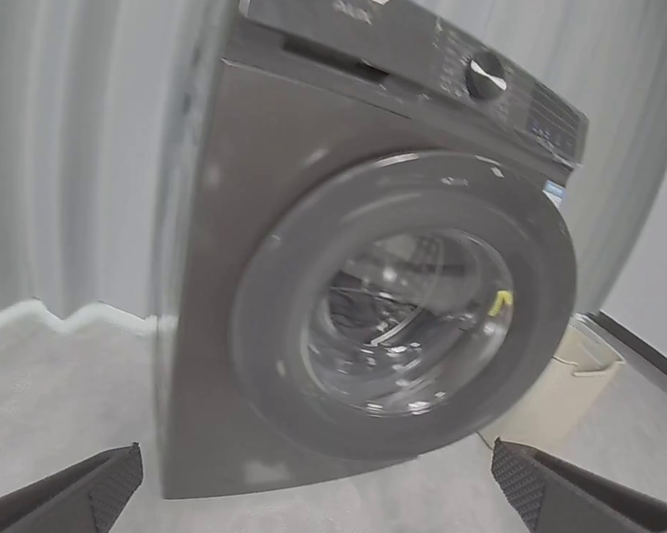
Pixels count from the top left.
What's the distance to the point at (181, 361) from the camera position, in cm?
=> 45.4 centimetres
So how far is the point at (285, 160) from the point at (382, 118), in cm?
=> 11.9 centimetres
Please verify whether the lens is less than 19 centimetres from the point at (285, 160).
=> no
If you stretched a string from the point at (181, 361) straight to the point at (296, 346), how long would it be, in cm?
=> 15.0 centimetres
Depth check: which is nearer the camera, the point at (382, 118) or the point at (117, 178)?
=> the point at (382, 118)
